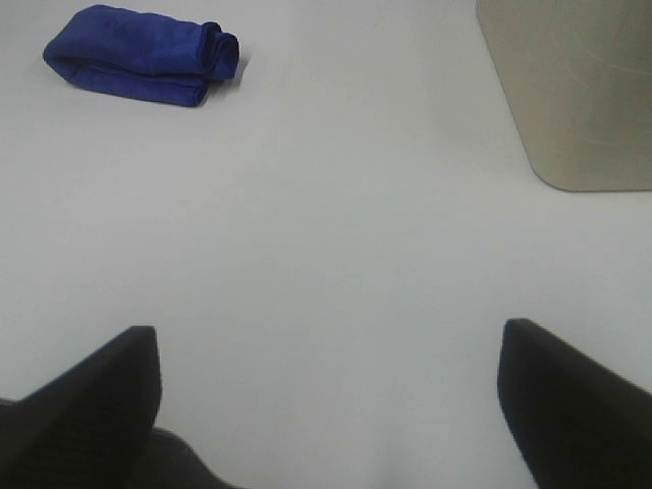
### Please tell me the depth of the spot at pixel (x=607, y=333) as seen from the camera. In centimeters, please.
37.6 cm or so.

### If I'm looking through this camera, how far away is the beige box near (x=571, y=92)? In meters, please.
The depth is 0.376 m.

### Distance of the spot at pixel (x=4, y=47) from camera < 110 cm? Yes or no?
yes

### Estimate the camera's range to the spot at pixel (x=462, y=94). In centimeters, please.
It's roughly 53.3 cm from the lens.

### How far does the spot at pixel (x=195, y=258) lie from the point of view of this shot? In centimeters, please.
That's 41.6 cm.

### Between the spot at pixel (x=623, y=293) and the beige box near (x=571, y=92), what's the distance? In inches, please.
Just about 6.3 in.

